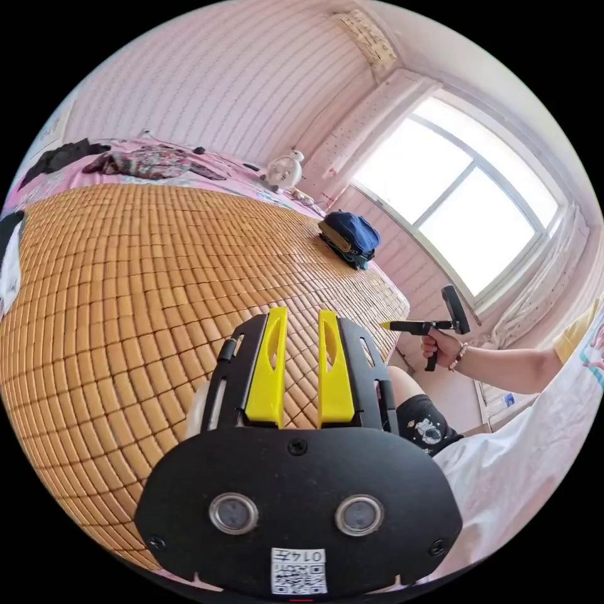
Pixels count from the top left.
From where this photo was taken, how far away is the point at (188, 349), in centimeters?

Around 20.8cm.

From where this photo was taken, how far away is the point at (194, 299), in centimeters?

Around 26.2cm.

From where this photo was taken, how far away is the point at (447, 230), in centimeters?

Around 134.1cm.

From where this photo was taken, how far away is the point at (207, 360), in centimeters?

Around 21.8cm.

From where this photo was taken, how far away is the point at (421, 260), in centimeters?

Around 145.6cm.

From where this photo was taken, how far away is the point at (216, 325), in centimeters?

Around 25.8cm.

